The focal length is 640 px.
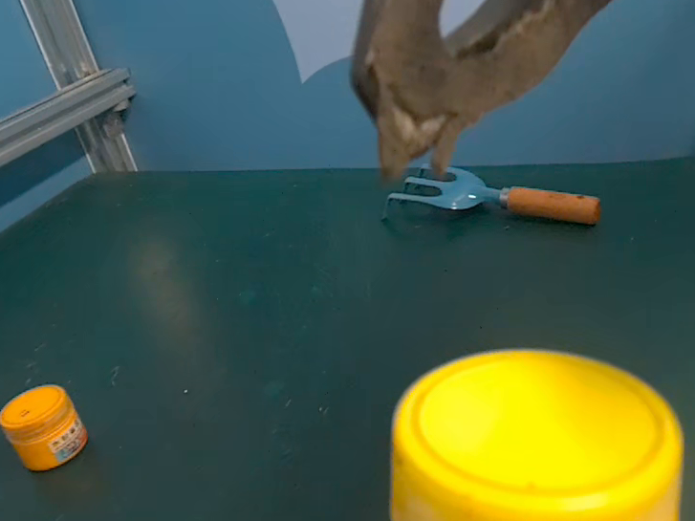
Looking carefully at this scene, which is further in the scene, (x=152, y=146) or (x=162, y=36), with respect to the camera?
(x=152, y=146)

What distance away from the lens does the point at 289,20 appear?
683 mm

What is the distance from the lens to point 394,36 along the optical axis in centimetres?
8.9

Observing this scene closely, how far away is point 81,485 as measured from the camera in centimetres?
39.6

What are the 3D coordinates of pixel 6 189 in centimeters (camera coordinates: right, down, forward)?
(-30.9, -6.5, 71.7)

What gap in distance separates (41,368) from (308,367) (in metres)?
0.184

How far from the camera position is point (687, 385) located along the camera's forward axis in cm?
34.4

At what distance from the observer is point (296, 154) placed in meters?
0.756

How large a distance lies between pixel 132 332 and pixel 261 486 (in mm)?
189

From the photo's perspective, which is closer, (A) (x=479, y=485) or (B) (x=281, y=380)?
(A) (x=479, y=485)

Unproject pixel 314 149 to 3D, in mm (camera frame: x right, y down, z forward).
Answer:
(-29, -115, 746)

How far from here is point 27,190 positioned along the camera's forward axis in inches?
28.90

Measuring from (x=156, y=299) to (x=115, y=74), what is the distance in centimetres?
32.7

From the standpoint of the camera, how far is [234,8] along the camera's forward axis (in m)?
0.697

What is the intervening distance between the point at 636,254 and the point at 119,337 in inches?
14.90

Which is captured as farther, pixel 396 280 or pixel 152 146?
pixel 152 146

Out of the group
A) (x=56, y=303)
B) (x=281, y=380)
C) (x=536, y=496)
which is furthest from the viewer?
(x=56, y=303)

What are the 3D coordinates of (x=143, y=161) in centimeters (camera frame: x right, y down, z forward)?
(-22.1, -10.9, 83.0)

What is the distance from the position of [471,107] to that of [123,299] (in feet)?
1.593

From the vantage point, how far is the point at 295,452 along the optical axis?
0.377m

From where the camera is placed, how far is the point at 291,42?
2.272 ft

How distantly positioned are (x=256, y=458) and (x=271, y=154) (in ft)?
1.452

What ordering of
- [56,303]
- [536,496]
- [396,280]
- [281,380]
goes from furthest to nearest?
[56,303]
[396,280]
[281,380]
[536,496]
